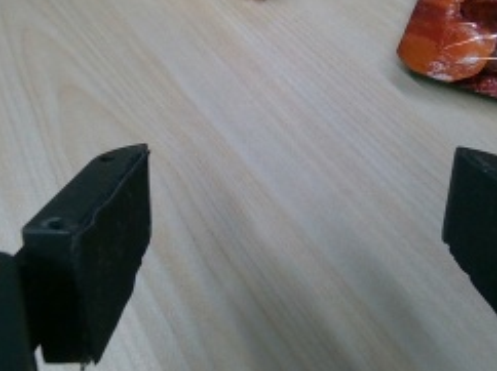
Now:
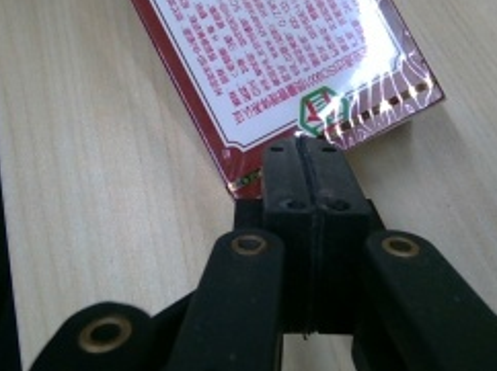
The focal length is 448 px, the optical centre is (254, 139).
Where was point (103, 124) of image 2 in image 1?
out of view
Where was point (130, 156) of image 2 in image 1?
[4, 130]
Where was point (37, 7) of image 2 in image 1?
out of view
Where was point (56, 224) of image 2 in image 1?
out of view
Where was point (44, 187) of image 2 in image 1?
out of view
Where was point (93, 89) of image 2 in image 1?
out of view
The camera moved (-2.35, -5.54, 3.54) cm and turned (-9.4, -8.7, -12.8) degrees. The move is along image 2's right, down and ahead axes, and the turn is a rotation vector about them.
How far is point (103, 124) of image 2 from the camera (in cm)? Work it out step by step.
Same point in image 1: out of view, so can't triangulate
Estimated depth ≈ 14.8 cm
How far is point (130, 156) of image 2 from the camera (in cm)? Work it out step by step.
Same point in image 1: (4, 130)
Lens distortion: small
Corrected for the turn = (4, 130) rotated by (9.4, 8.7, 12.8) degrees = (97, 13)
Disparity in y = 13 − 156 = -143 px
Pixels from centre = 13 − 139 = -126 px
Depth = (focal length × move down − pixels from centre × move ahead) ÷ disparity = (448 × (-5.54) − (-126) × 3.54) ÷ (-143) = (-2481.92 − (-446.04)) ÷ (-143) = -2035.88 ÷ (-143) = 14.2 cm
